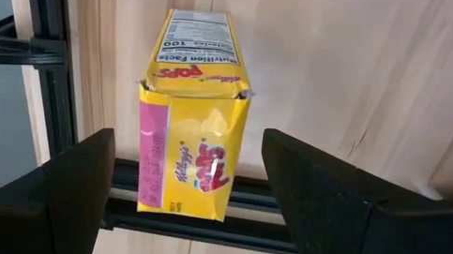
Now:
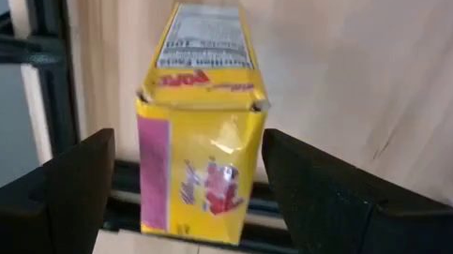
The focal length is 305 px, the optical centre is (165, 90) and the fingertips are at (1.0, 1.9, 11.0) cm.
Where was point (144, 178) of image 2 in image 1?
[143, 159]
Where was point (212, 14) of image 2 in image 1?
[203, 19]
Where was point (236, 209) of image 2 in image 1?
[223, 187]
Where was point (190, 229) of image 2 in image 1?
[182, 206]
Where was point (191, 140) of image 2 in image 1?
[186, 124]
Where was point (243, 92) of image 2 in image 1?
[231, 83]
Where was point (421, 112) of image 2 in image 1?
[391, 109]
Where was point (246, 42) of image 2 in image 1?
[233, 44]
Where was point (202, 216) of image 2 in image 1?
[192, 193]
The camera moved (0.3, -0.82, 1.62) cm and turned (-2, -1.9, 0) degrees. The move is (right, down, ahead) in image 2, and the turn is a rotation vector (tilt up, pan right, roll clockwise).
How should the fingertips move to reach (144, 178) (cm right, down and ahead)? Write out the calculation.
Same point in image 1: (143, 159)
Lens distortion: small
With the camera's turn undone = (143, 159) rotated by (2, 1.9, 0) degrees = (153, 148)
Disparity in y = 148 − 178 = -30 px
Pixels from centre = 148 − 90 = 58 px
Depth = (focal length × move down − pixels from centre × move ahead) ÷ disparity = (305 × (-0.82) − 58 × 1.62) ÷ (-30) = (-250.1 − 93.96) ÷ (-30) = -344.06 ÷ (-30) = 11.5 cm
Right of the camera = (x − centre x) × depth ÷ focal length = (144 − 165) × 11.5 ÷ 305 = -0.8 cm
Down from the camera = (y − centre y) × depth ÷ focal length = (178 − 90) × 11.5 ÷ 305 = 3.3 cm
From the fingertips = (right, down, depth) − fingertips = (-0.8, 3.3, 11.5) − (1.0, 1.9, 11.0) = (-1.8, 1.4, 0.5) cm
Between the fingers? maybe
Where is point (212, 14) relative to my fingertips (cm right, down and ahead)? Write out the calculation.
Same point in image 1: (203, 19)
Lens distortion: small
With the camera's turn undone = (203, 19) rotated by (2, 1.9, 0) degrees = (214, 7)
Disparity in y = 7 − 14 = -7 px, too small to triangulate
Depth by eye ≈ 17.2 cm
Right of the camera = (x − centre x) × depth ÷ focal length = (212 − 165) × 17.2 ÷ 305 = 2.7 cm
Down from the camera = (y − centre y) × depth ÷ focal length = (14 − 90) × 17.2 ÷ 305 = -4.3 cm
From the fingertips = (right, down, depth) − fingertips = (2.7, -4.3, 17.2) − (1.0, 1.9, 11.0) = (1.7, -6.2, 6.2) cm
Between the fingers? no
